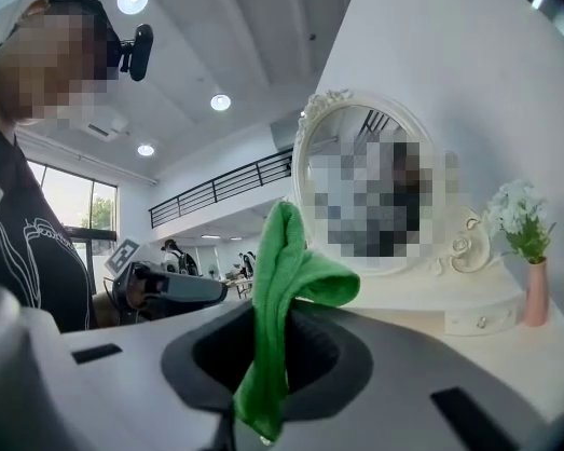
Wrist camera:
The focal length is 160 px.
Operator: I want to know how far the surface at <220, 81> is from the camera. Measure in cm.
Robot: about 320 cm
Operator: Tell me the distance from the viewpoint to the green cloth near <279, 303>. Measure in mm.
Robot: about 88 mm
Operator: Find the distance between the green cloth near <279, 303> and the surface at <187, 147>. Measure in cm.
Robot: about 617 cm
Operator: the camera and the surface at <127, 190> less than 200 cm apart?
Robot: nope
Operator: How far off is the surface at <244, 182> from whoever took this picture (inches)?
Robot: about 180 in
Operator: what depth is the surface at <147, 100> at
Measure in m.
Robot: about 2.77 m
